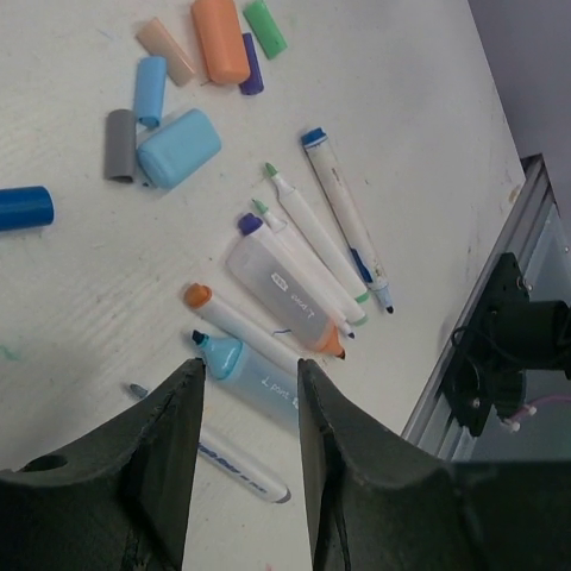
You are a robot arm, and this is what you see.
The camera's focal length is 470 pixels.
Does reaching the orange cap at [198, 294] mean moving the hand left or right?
Should be left.

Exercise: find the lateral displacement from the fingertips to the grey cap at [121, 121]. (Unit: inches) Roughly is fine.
Maybe 2 inches left.

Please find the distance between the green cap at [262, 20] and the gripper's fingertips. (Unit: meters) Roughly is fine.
approx 0.21 meters

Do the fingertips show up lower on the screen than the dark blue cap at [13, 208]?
Yes.

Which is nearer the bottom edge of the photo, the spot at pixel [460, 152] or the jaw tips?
The jaw tips are closer to the bottom edge than the spot at pixel [460, 152].

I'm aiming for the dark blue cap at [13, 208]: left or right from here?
Hmm, left.

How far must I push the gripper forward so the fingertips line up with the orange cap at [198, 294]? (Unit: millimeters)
65 millimeters from the fingertips.

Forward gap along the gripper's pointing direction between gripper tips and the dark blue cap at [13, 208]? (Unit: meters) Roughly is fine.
About 0.05 meters along the axis.

